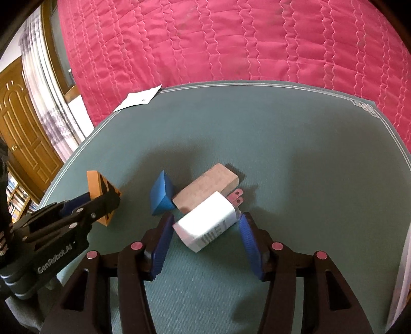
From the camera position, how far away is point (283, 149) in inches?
6.73

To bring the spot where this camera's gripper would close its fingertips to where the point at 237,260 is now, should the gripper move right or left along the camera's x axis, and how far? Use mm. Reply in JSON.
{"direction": "right", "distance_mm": 23}

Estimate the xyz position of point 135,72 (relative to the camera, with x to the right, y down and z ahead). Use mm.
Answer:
(-239, -342, 415)

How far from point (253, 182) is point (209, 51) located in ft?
1.201

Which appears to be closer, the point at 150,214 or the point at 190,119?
the point at 150,214

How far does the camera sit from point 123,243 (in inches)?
5.23

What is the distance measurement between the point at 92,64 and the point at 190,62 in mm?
467

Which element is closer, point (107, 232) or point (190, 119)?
point (107, 232)

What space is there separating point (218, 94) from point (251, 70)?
130 mm

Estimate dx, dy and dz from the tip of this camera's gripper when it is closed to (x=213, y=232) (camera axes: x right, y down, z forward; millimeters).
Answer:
(4, 5, -20)

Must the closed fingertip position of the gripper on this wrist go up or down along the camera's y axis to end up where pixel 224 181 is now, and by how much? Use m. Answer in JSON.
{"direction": "up", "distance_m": 0.030}

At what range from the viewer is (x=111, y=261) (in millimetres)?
62

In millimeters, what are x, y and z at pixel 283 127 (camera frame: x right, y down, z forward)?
(109, -65, 197)

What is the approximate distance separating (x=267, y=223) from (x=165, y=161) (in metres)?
0.141

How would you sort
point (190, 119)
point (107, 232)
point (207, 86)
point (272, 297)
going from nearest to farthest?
1. point (272, 297)
2. point (107, 232)
3. point (190, 119)
4. point (207, 86)

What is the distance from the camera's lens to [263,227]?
0.119m

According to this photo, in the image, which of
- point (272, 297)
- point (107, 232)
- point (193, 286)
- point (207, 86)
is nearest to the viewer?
point (272, 297)

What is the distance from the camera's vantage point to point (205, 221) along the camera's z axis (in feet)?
0.346

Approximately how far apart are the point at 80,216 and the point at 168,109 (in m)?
0.271

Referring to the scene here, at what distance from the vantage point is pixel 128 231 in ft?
0.465

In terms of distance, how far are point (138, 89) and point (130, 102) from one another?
0.108 metres

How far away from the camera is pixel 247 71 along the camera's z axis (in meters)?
0.330

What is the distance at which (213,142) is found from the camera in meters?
0.202

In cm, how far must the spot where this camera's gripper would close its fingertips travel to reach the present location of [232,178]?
4.2

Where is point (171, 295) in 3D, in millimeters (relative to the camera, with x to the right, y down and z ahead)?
(-27, 95, 96)

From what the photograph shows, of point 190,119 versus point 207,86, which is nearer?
point 190,119

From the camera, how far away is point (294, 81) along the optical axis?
298 mm
